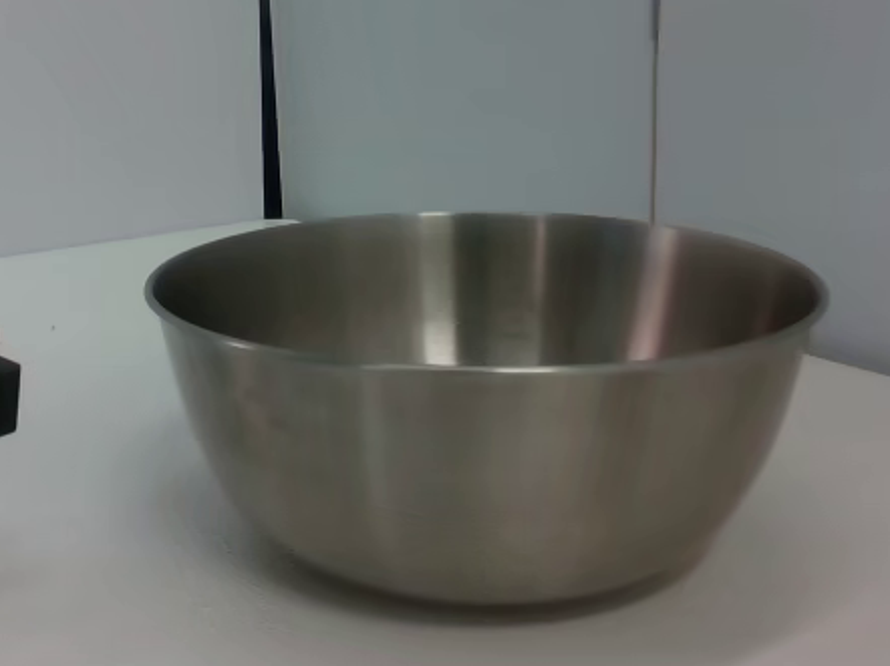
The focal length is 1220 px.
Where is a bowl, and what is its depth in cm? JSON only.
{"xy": [484, 395], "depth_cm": 31.5}
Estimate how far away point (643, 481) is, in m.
0.332
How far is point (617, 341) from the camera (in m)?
0.464
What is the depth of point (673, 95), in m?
0.655
